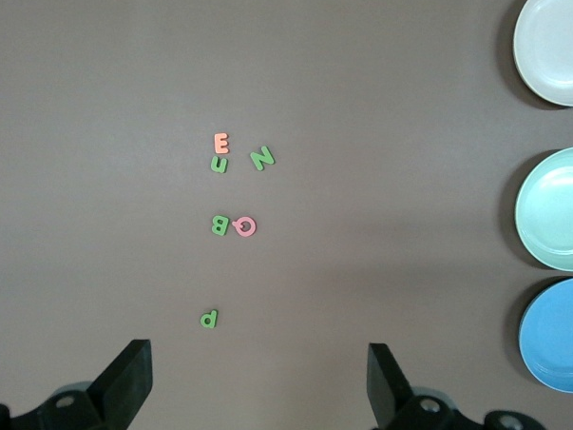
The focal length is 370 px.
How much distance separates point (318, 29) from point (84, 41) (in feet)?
1.23

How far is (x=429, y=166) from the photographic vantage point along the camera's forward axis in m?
0.60

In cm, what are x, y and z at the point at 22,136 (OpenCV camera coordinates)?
(-43.6, -12.9, 60.0)

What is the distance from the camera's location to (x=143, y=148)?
1.970 feet

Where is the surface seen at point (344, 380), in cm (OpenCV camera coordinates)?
(10.1, 28.7, 63.3)

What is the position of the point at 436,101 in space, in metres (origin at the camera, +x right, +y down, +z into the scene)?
(0.239, -0.181, 0.589)

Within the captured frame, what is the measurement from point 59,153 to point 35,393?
427 millimetres

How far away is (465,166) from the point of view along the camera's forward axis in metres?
0.60

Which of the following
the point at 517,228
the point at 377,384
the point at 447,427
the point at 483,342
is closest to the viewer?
the point at 447,427

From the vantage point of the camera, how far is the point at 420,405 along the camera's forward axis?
10.5 cm

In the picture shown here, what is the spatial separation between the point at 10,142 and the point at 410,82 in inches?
25.89

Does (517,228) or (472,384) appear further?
(472,384)

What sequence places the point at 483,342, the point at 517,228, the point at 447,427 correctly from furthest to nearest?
the point at 483,342, the point at 517,228, the point at 447,427

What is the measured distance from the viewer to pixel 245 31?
0.58 meters

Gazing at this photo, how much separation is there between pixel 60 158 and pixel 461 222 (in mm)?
670

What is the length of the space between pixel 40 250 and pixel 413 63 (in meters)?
0.69

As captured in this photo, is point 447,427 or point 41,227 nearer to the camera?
point 447,427

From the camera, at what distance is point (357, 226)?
1.997 feet

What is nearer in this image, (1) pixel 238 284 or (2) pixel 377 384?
(2) pixel 377 384

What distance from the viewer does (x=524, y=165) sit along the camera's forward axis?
0.60 meters

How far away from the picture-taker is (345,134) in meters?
0.59

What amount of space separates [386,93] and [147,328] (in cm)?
55.8

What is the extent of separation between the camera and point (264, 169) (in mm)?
601
